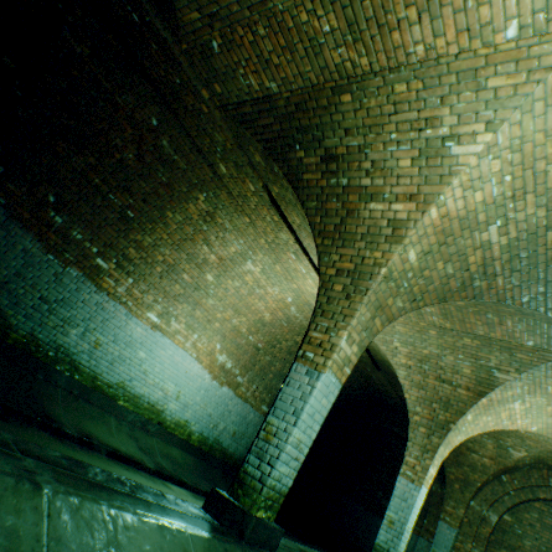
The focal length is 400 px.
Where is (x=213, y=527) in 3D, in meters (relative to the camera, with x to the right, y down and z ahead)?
(-0.56, 2.26, 3.45)

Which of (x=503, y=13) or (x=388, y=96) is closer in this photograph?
(x=503, y=13)

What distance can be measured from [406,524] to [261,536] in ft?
16.3

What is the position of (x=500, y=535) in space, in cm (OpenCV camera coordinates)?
(608, 705, 1058)

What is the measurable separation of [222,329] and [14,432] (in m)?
5.45

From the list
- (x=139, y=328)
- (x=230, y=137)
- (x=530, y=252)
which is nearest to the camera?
(x=530, y=252)

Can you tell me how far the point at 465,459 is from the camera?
11032 mm

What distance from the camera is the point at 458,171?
4052mm

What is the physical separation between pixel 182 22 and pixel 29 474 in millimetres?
4803

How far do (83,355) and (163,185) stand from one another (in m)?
3.52

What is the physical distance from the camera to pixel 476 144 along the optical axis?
387 centimetres

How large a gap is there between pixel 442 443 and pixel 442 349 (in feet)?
6.25

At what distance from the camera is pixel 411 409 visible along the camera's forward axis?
8382mm

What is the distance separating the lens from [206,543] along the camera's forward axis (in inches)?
116

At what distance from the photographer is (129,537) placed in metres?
2.32

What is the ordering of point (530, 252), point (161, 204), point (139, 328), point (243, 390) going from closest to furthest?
1. point (530, 252)
2. point (161, 204)
3. point (139, 328)
4. point (243, 390)

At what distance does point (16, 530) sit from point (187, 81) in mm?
5219

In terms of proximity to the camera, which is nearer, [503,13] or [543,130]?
[503,13]

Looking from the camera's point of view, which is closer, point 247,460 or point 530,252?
point 247,460

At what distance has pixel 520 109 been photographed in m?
3.57

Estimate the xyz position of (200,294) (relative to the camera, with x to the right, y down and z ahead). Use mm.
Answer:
(-1733, 438, 8990)

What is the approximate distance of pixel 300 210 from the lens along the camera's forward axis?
20.4 ft

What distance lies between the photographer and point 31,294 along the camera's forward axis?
658 cm
